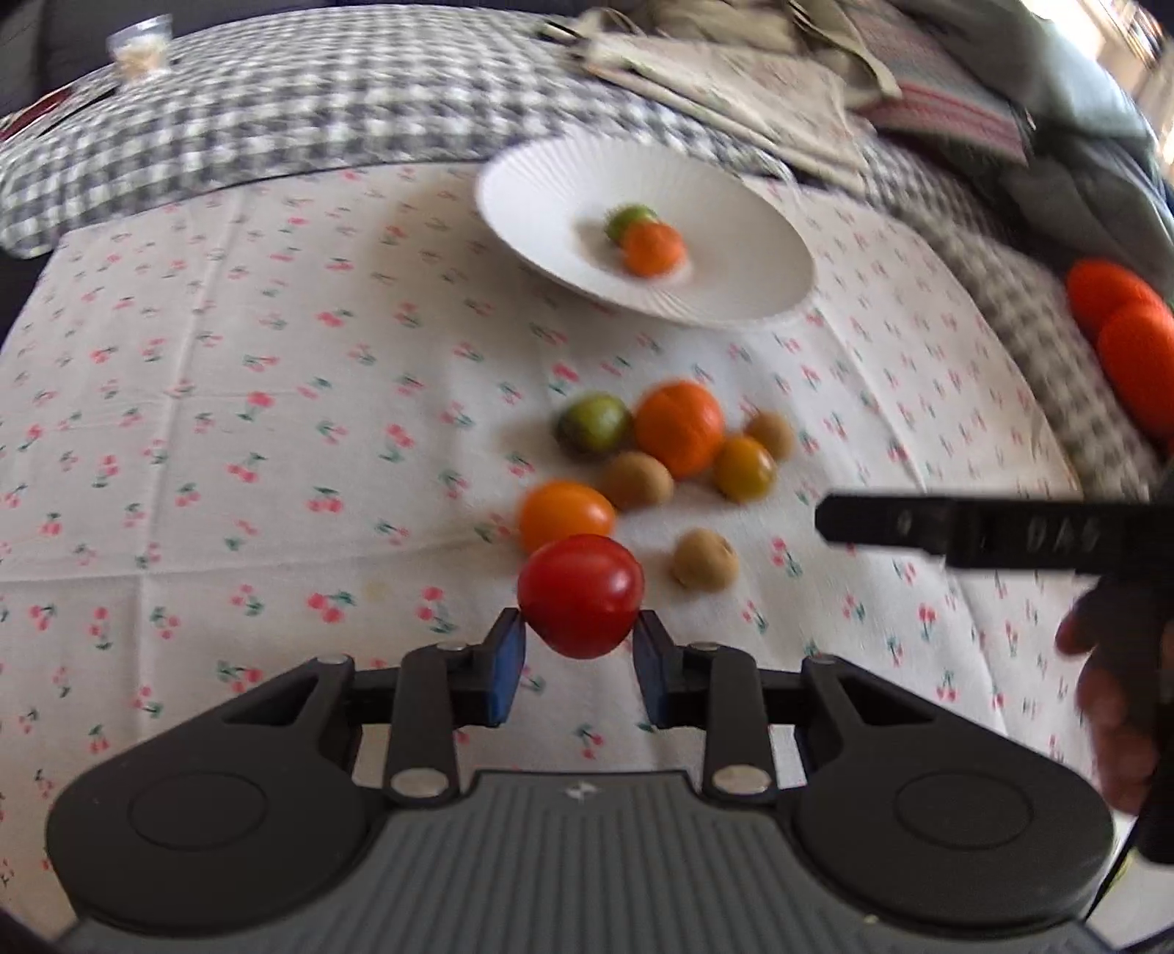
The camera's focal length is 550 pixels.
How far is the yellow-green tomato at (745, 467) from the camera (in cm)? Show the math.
True size: about 3.1 cm
Edges: (727, 500), (760, 442)
Size in pixels = sqrt((760 - 727)^2 + (500 - 442)^2) = 67 px
Distance = focal length * true size / size in pixels = 550 * 3.1 / 67 = 25.4 cm
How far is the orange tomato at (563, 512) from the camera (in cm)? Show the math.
True size: about 3.8 cm
Edges: (512, 525), (609, 501)
Size in pixels = sqrt((609 - 512)^2 + (525 - 501)^2) = 100 px
Distance = focal length * true size / size in pixels = 550 * 3.8 / 100 = 20.9 cm
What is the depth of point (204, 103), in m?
0.278
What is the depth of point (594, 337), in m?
0.288
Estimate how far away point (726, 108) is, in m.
0.409
